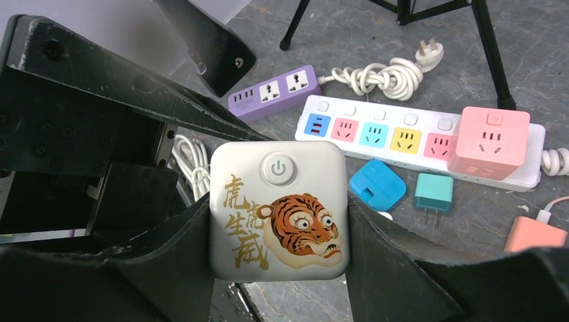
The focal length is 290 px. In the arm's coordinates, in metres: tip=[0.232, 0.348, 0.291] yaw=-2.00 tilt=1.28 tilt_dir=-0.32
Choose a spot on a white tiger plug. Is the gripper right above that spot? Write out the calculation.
White tiger plug: pixel (278, 208)
Going straight down, the gripper lands at: (280, 195)
Offset right in the image ≈ 0.012 m
Offset up in the image ≈ -0.015 m
Image right, in the arm's axes = (cos(yaw), sin(yaw)) = (cos(-2.00), sin(-2.00)) = (-0.416, -0.909)
Image up, in the arm's axes = (-sin(yaw), cos(yaw)) = (0.909, -0.416)
Move = offset right × image right + offset up × image up = 0.012 × (-0.416, -0.909) + (-0.015) × (0.909, -0.416) = (-0.019, -0.005) m
Goal = tip + move = (0.232, 0.348) + (-0.019, -0.005) = (0.213, 0.343) m
Length of the move = √((-0.019)² + (-0.005)²) = 0.01965 m
Lined up (within 0.02 m)? 0.01965 < 0.02, so yes
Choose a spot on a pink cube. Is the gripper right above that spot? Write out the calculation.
Pink cube: pixel (493, 141)
Going straight down, the gripper lands at: (280, 195)
Offset right in the image ≈ 0.162 m
Offset up in the image ≈ 0.087 m
Image right, in the arm's axes = (cos(yaw), sin(yaw)) = (cos(-2.00), sin(-2.00)) = (-0.416, -0.909)
Image up, in the arm's axes = (-sin(yaw), cos(yaw)) = (0.909, -0.416)
Move = offset right × image right + offset up × image up = 0.162 × (-0.416, -0.909) + 0.087 × (0.909, -0.416) = (0.012, -0.183) m
Goal = tip + move = (0.232, 0.348) + (0.012, -0.183) = (0.244, 0.165) m
Length of the move = √(0.012² + (-0.183)²) = 0.183 m
Lined up (within 0.02 m)? 0.183 ≥ 0.02, so no
